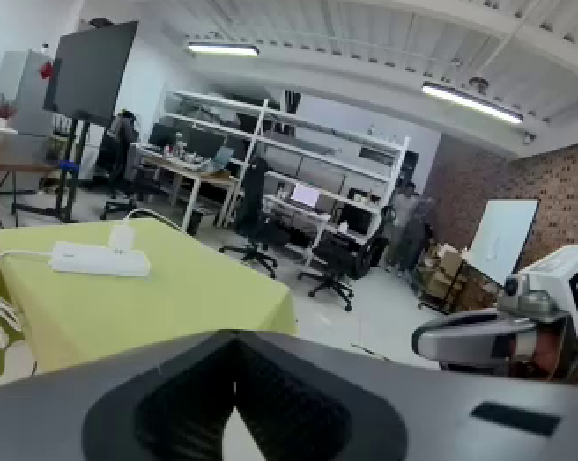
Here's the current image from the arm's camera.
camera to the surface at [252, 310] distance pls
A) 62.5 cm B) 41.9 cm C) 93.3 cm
A)

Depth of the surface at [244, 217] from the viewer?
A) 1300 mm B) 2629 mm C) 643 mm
B)

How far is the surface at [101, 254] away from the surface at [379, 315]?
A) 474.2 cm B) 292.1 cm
B)

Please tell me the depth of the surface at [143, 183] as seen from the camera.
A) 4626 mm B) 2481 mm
B)

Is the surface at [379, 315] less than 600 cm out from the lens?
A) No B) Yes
B)

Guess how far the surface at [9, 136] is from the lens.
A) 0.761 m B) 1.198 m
B)

